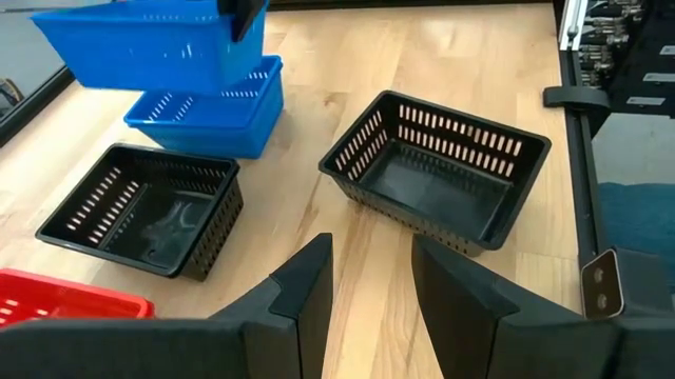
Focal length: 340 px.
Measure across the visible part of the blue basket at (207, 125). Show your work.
Physical size ≈ 15.3 cm
Opposite edges: (154, 140), (283, 100)
Size in the image = √((283 − 154)² + (140 − 100)²) = 135 px
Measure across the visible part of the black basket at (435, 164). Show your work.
Physical size ≈ 15.7 cm
Opposite edges: (355, 123), (523, 204)
Size in the image = √((523 − 355)² + (204 − 123)²) = 187 px
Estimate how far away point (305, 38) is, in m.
0.51
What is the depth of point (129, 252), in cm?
33.6
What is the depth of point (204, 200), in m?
0.36
